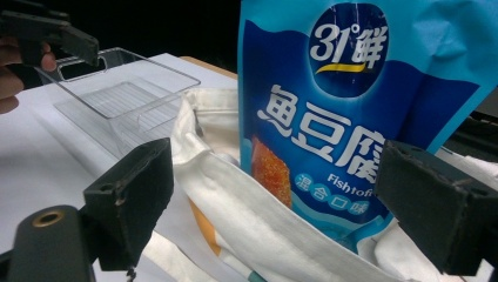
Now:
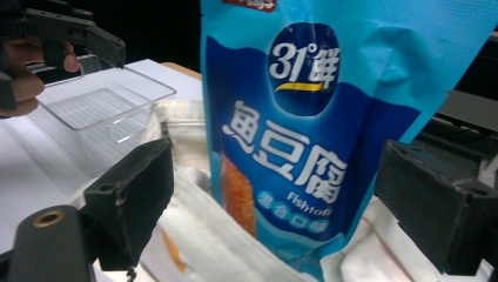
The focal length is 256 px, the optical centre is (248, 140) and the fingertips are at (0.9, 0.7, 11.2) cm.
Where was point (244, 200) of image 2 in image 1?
[280, 184]
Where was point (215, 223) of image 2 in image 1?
[257, 204]
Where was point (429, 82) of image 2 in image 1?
[490, 54]
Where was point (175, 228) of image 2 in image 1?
[214, 210]
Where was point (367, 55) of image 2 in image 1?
[420, 30]
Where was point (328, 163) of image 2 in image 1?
[372, 143]
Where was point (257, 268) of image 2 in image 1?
[303, 246]
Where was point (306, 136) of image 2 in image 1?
[347, 117]
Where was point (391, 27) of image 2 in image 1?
[449, 1]
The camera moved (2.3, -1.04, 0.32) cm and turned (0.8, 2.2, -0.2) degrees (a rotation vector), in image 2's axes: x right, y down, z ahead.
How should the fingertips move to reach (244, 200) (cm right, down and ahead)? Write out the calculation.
Same point in image 1: (280, 184)
Lens distortion: small
Corrected for the turn = (280, 184) rotated by (-0.8, -2.2, 0.2) degrees = (270, 188)
Parallax in x = 270 - 244 = 26 px
Pixels from centre = 270 - 248 = 22 px
Depth = (focal length * move right - pixels from centre * move ahead) / parallax = (256 * 2.3 - 22 * 0.32) / 26 = (588.8 - 7.04) / 26 = 581.76 / 26 = 22.4 cm
Right of the camera = (x - centre x) * depth / focal length = (244 - 248) * 22.4 / 256 = -0.3 cm
Down from the camera = (y - centre y) * depth / focal length = (200 - 140) * 22.4 / 256 = 5.2 cm
Offset = (right, down, depth) - fingertips = (-0.3, 5.2, 22.4) - (0.9, 0.7, 11.2) = (-1.2, 4.5, 11.2) cm
Between the fingers? no
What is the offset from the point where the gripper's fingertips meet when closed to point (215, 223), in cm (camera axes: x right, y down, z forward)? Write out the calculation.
Same point in image 1: (257, 204)
Lens distortion: small
Corrected for the turn = (257, 204) rotated by (-0.8, -2.2, 0.2) degrees = (247, 208)
Parallax in x = 247 - 215 = 32 px
Pixels from centre = 247 - 248 = -1 px
Depth = (focal length * move right - pixels from centre * move ahead) / parallax = (256 * 2.3 - (-1) * 0.32) / 32 = (588.8 - (-0.32)) / 32 = 589.12 / 32 = 18.4 cm
Right of the camera = (x - centre x) * depth / focal length = (215 - 248) * 18.4 / 256 = -2.4 cm
Down from the camera = (y - centre y) * depth / focal length = (223 - 140) * 18.4 / 256 = 6.0 cm
Offset = (right, down, depth) - fingertips = (-2.4, 6.0, 18.4) - (0.9, 0.7, 11.2) = (-3.3, 5.3, 7.2) cm
Between the fingers? no
